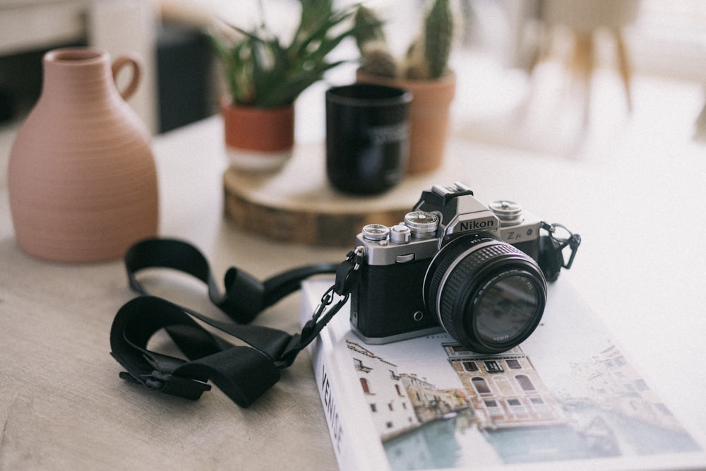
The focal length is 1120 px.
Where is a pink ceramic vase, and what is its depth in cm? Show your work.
Pixel: (82, 162)
Edges: (80, 260), (86, 48)
Size in pixels = √((86 - 80)² + (260 - 48)²) = 212 px
True size ≈ 17.2 cm
Distance from the camera = focal length · true size / size in pixels = 1120 · 17.2 / 212 = 90.9 cm
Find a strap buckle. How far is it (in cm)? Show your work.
Pixel: (175, 385)
Edges: (141, 378), (210, 390)
Size in pixels = √((210 - 141)² + (390 - 378)²) = 70 px
True size ≈ 4.6 cm
Distance from the camera = focal length · true size / size in pixels = 1120 · 4.6 / 70 = 73.6 cm
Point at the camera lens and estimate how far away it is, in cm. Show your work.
Pixel: (486, 292)
Edges: (433, 258), (535, 326)
Size in pixels = √((535 - 433)² + (326 - 258)²) = 123 px
True size ≈ 8.0 cm
Distance from the camera = focal length · true size / size in pixels = 1120 · 8.0 / 123 = 72.8 cm
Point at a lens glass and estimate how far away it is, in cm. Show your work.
Pixel: (505, 308)
Edges: (480, 340), (529, 277)
Size in pixels = √((529 - 480)² + (340 - 277)²) = 80 px
True size ≈ 5.3 cm
Distance from the camera = focal length · true size / size in pixels = 1120 · 5.3 / 80 = 74.2 cm
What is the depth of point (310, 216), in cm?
96.9
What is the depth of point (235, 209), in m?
1.015
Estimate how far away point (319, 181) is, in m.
1.036
